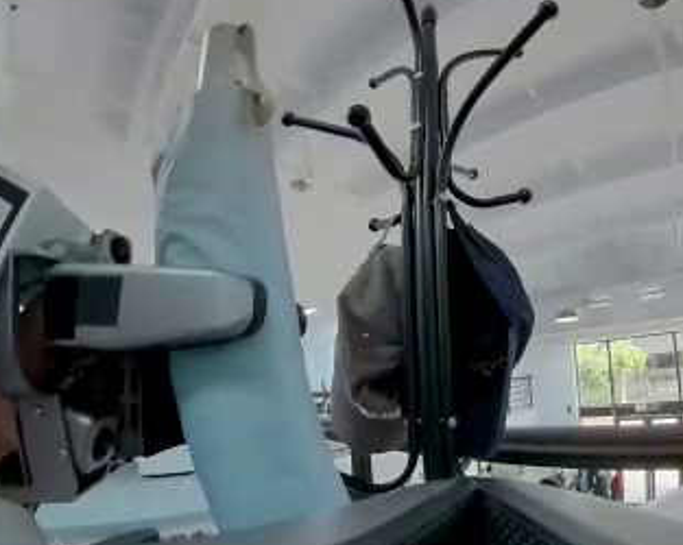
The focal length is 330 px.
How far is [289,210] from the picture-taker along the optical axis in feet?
16.94

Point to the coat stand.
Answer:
(426, 212)

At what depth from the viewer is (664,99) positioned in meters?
2.18

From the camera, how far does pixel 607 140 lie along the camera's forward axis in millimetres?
2965

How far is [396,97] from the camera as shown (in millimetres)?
3230

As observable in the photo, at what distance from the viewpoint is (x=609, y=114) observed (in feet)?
8.71

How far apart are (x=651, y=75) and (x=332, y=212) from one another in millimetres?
4331

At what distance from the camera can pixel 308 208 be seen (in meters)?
5.09

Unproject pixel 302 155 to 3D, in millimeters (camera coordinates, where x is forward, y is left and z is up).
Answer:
(4209, 516, 1407)

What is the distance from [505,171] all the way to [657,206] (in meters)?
2.46

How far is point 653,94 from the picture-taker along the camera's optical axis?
221.5 cm

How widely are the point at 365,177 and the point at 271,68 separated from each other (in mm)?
1813

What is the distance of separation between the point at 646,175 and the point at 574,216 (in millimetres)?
1280

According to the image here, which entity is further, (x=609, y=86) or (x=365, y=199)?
(x=365, y=199)

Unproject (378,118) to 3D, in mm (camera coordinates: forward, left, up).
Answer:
(3545, -316, 1659)

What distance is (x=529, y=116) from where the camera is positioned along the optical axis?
3.09 metres
